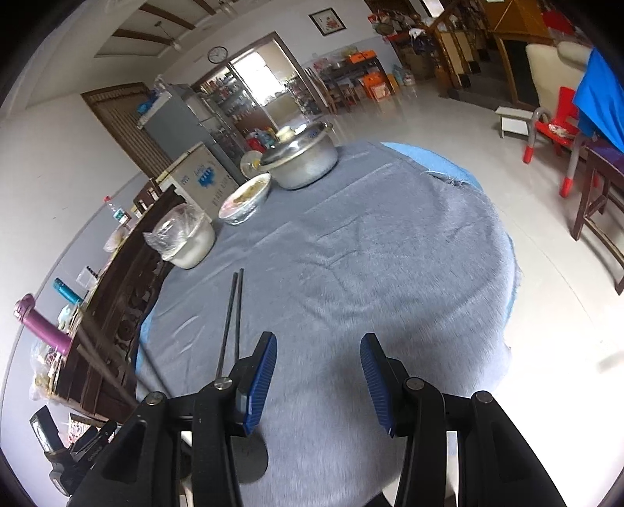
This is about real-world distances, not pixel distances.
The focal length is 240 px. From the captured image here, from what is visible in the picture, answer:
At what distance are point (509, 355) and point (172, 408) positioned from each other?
0.852 feet

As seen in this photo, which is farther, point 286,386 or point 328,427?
point 286,386

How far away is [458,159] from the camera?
126.7cm

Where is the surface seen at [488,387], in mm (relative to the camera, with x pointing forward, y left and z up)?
(158, -156, -102)

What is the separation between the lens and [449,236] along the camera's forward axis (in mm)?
273

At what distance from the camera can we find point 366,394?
21.4cm

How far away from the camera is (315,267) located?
36.4 cm

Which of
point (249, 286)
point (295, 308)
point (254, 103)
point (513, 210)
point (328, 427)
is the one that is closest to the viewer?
point (328, 427)

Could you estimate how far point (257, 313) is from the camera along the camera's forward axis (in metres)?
0.367

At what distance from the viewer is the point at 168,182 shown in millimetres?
1468

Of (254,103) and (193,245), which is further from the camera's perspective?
(254,103)

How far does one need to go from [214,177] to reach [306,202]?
2.128 m

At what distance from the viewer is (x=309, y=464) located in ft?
0.617

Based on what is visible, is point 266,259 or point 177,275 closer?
point 266,259

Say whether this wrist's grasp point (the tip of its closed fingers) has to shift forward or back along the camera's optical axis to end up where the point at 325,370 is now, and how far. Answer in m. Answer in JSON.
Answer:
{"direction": "forward", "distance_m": 0.123}

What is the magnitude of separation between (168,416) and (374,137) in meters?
2.546

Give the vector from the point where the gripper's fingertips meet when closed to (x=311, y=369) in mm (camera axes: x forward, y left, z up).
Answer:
(133, 7, -72)

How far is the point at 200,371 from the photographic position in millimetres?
351

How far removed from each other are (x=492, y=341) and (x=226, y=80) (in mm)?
5067

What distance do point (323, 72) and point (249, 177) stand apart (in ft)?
7.924

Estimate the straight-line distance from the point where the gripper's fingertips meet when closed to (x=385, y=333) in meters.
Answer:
0.139

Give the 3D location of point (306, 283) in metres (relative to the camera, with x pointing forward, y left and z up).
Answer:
(0.352, 0.014, -0.012)

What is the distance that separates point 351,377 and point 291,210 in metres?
0.392

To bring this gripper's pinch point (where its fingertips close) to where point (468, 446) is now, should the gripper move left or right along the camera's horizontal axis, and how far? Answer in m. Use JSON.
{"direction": "right", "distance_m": 0.046}

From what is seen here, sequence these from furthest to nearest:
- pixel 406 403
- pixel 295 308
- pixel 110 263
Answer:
pixel 110 263 > pixel 295 308 > pixel 406 403

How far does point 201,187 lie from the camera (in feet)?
6.087

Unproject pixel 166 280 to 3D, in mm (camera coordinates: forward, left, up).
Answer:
(692, 501, -18)
